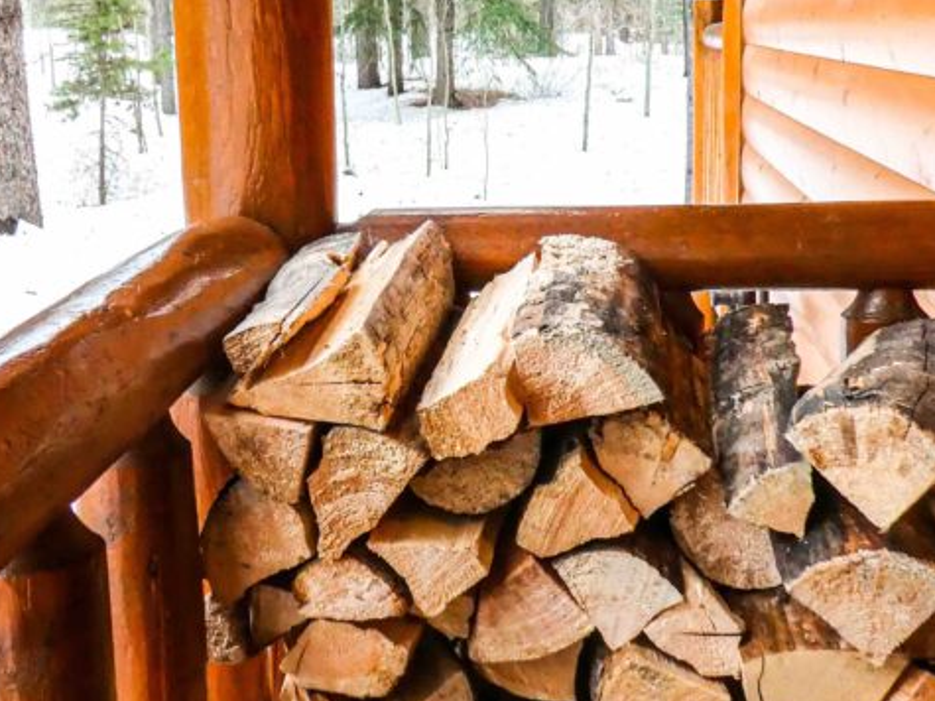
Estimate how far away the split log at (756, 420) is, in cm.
126.0
